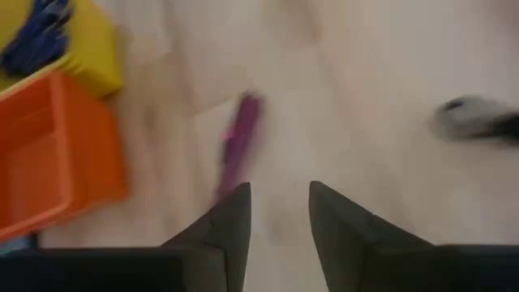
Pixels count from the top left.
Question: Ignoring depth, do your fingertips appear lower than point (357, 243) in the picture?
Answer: no

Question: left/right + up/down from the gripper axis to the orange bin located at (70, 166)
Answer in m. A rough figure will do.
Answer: 0.14 to the left; 0.02 down

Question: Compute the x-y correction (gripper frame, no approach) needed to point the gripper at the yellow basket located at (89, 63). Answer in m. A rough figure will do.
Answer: 0.16 to the left; 0.04 up

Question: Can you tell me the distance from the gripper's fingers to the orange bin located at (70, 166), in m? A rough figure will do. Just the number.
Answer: 0.16

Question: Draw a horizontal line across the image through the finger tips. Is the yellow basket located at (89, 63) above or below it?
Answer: above

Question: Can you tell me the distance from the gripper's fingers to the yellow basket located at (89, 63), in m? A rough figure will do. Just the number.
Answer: 0.21

